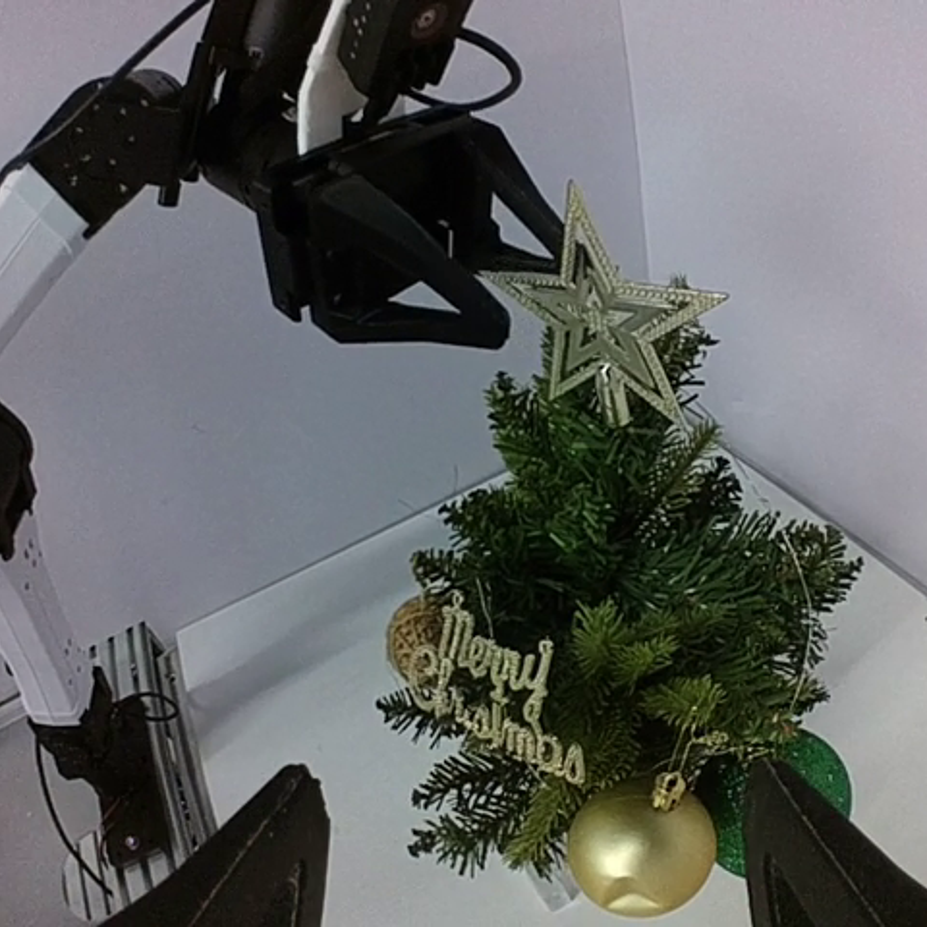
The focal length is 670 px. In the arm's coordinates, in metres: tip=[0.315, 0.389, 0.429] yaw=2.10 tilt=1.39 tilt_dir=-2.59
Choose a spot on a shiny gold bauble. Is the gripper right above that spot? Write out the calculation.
Shiny gold bauble: pixel (640, 850)
Spot straight below the gripper: below the picture
Offset right in the picture ≈ 0.019 m
Offset up in the picture ≈ 0.040 m
Picture right, in the arm's axes = (cos(yaw), sin(yaw)) = (cos(2.10), sin(2.10)) = (-0.505, 0.863)
Picture up, in the arm's axes = (-sin(yaw), cos(yaw)) = (-0.863, -0.505)
Move = offset right × picture right + offset up × picture up = 0.019 × (-0.505, 0.863) + 0.040 × (-0.863, -0.505) = (-0.044, -0.004) m
New position = tip + move = (0.315, 0.389) + (-0.044, -0.004) = (0.271, 0.385) m
Distance to move = √((-0.044)² + (-0.004)²) = 0.044 m
Lined up (within 0.02 m)? 0.044 ≥ 0.02, so no
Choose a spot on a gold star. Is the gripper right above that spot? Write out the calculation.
Gold star: pixel (603, 309)
Spot straight below the gripper: below the picture
Offset right in the picture ≈ 0.025 m
Offset up in the picture ≈ 0.161 m
Picture right, in the arm's axes = (cos(yaw), sin(yaw)) = (cos(2.10), sin(2.10)) = (-0.505, 0.863)
Picture up, in the arm's axes = (-sin(yaw), cos(yaw)) = (-0.863, -0.505)
Move = offset right × picture right + offset up × picture up = 0.025 × (-0.505, 0.863) + 0.161 × (-0.863, -0.505) = (-0.152, -0.060) m
New position = tip + move = (0.315, 0.389) + (-0.152, -0.060) = (0.163, 0.329) m
Distance to move = √((-0.152)² + (-0.060)²) = 0.163 m
Lined up (within 0.02 m)? 0.163 ≥ 0.02, so no
